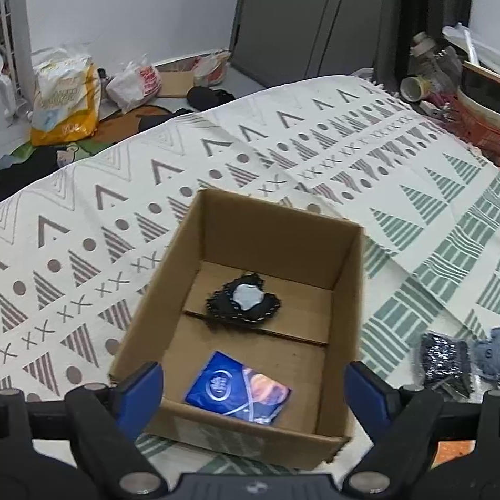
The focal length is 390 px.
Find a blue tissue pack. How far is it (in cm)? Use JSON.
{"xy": [228, 388], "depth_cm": 29.7}
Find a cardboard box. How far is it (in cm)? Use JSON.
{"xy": [307, 257], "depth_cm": 37.4}
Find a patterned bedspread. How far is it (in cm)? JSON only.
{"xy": [32, 293], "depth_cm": 35.8}
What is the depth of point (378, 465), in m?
0.065
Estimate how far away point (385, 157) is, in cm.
56.9
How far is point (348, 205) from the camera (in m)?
0.497
